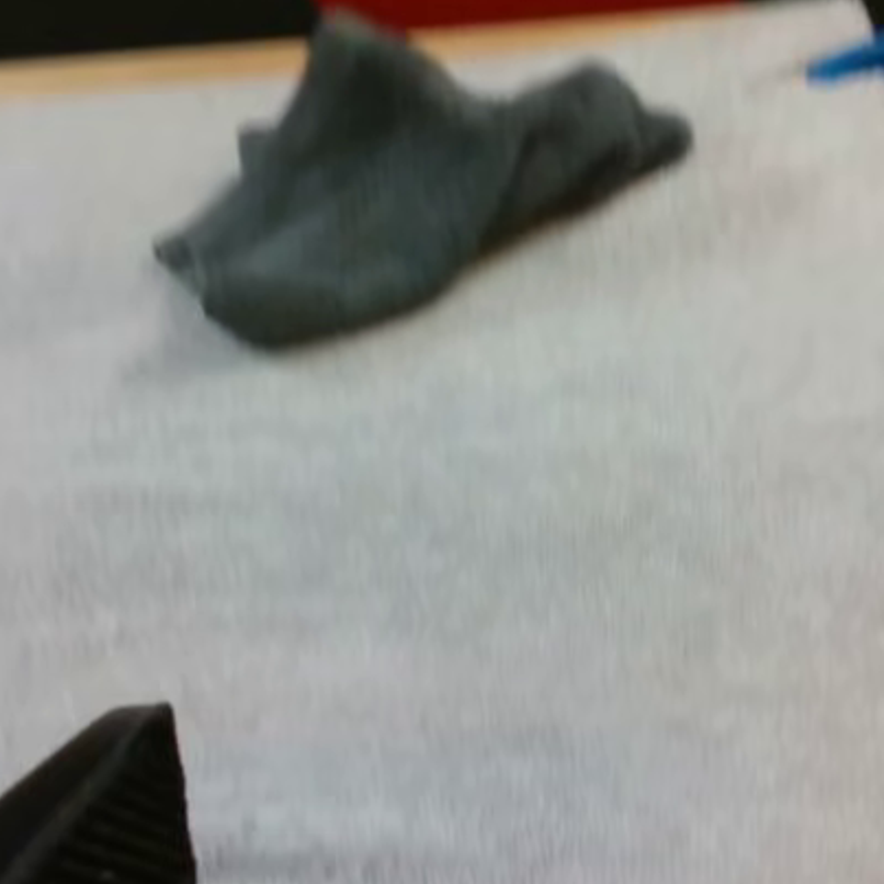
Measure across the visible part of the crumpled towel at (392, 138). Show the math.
Actual span ≈ 10.7 cm
Endpoints: (325, 20), (466, 268)
Span in the image = √((466 − 325)² + (268 − 20)²) = 285 px
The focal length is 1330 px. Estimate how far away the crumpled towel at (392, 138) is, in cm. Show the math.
Distance = focal length × actual span ÷ span in the image = 1330 × 10.7 ÷ 285 = 49.9 cm
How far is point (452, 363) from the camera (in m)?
0.513
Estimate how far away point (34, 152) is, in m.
0.656
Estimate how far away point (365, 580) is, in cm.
44.0
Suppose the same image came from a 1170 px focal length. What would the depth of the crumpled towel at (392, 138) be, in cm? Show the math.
Distance = focal length × actual span ÷ span in the image = 1170 × 10.7 ÷ 285 = 43.9 cm
